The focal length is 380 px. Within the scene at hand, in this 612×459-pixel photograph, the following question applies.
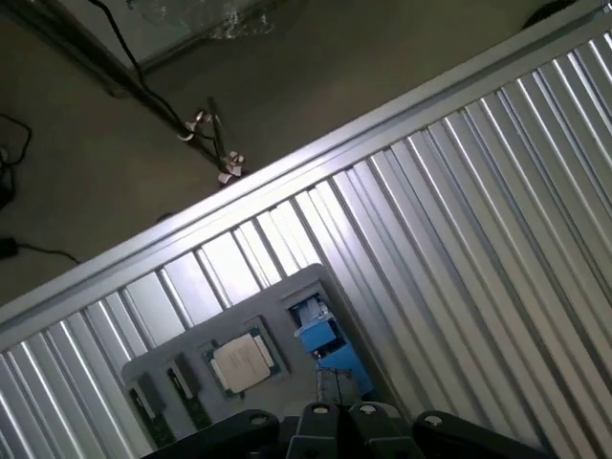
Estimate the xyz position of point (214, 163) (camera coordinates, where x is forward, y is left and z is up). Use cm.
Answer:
(70.1, 16.9, 13.0)

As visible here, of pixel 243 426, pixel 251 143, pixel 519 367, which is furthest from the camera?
pixel 251 143

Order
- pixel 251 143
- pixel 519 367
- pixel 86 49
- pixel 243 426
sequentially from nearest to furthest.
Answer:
pixel 243 426
pixel 86 49
pixel 519 367
pixel 251 143

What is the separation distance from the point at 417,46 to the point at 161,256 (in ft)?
3.808

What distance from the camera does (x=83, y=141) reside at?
3.890ft

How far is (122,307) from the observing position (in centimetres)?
34.3

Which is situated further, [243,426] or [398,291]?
[398,291]

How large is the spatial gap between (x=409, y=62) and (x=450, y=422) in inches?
50.20

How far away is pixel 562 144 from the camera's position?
1.155 feet

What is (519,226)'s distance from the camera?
0.348m

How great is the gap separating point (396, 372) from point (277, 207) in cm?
18.5

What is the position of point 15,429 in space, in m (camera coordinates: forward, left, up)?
(0.338, 0.263, -0.178)

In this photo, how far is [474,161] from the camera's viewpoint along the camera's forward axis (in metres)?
0.350

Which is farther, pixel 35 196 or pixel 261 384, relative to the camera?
pixel 35 196

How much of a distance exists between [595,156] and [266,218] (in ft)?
1.035

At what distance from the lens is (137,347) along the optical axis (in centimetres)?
34.1

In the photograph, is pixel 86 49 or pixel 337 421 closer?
pixel 337 421

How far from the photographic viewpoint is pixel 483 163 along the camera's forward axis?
35.0cm

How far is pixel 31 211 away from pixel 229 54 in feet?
2.617

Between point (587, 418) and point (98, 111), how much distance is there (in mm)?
1371

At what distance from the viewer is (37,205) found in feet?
3.852

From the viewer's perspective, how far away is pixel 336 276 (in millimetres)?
345

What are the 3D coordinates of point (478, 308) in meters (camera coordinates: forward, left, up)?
(0.344, -0.159, -0.068)
